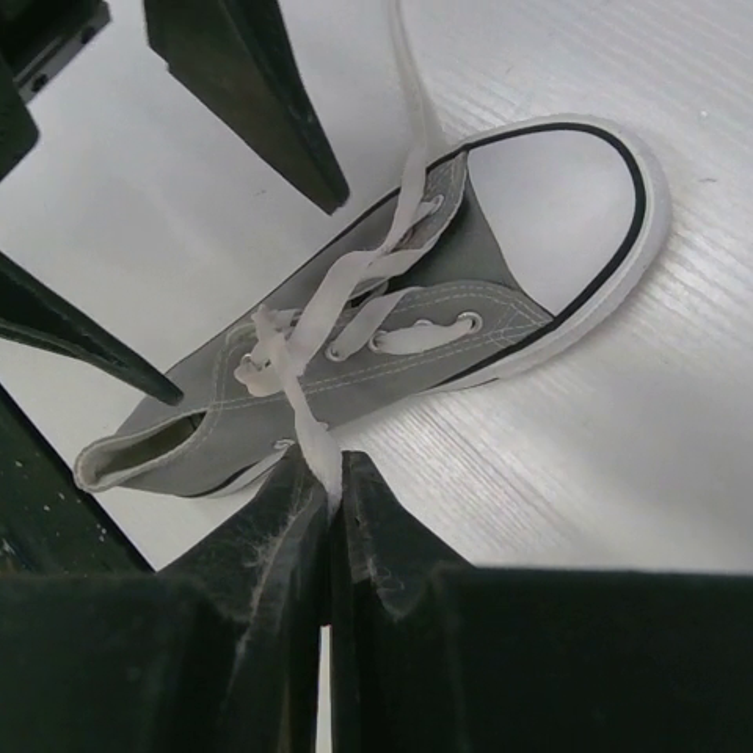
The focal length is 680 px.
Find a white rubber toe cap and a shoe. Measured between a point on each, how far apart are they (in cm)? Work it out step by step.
White rubber toe cap: pixel (551, 176), depth ≈ 23.0 cm
Shoe: pixel (513, 236), depth ≈ 23.3 cm
Gap across the image ≈ 2.3 cm
Depth gap = 23.3 − 23.0 = 0.3 cm
Straight-line distance = √(gap across the image² + depth gap²) = √(2.3² + 0.3²) = 2.3 cm
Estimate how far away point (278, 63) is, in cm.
17.1
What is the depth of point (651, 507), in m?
0.255
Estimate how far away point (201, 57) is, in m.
0.181
